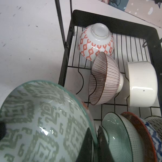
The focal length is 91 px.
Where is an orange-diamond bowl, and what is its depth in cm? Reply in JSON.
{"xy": [96, 42], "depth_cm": 23.6}
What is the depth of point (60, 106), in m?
0.129
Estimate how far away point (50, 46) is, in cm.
29.2
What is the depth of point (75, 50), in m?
0.301
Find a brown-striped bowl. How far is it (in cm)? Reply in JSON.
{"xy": [105, 80], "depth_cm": 15.7}
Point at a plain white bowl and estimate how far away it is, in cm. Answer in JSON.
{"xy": [142, 84], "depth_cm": 17.7}
